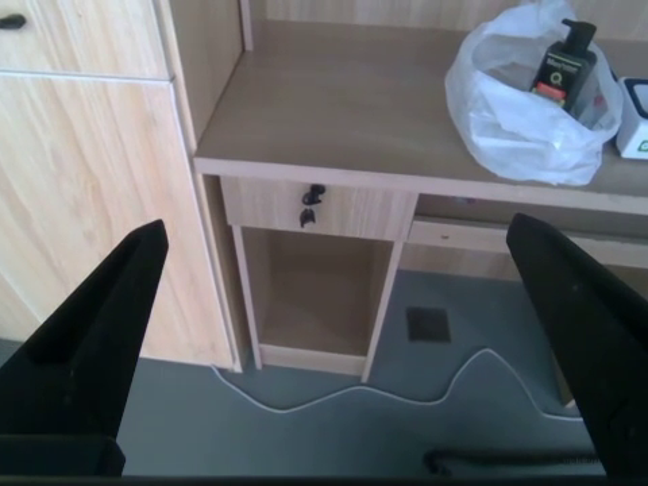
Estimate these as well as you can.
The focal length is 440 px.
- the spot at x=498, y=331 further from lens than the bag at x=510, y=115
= Yes.
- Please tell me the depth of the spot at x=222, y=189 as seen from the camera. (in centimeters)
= 66.8
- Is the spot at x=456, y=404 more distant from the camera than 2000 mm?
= No.
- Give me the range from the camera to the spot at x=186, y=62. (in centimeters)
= 55.5
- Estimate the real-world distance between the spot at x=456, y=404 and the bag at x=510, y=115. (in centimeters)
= 77.8
